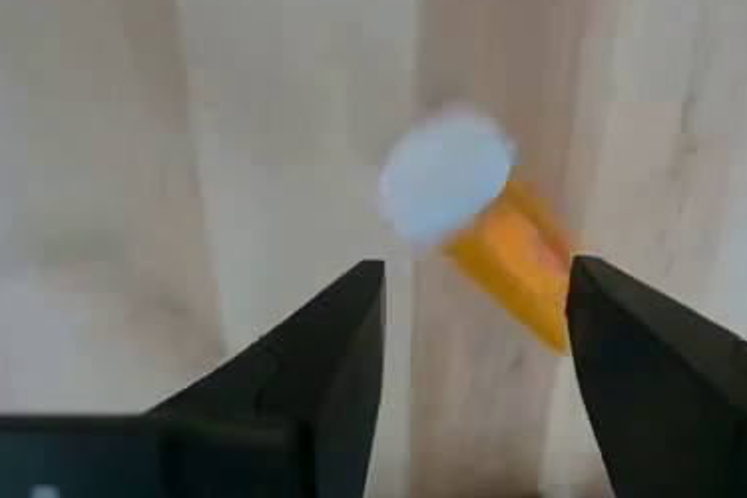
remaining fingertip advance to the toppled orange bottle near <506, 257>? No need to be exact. 3 centimetres
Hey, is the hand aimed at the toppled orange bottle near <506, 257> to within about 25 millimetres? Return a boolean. true
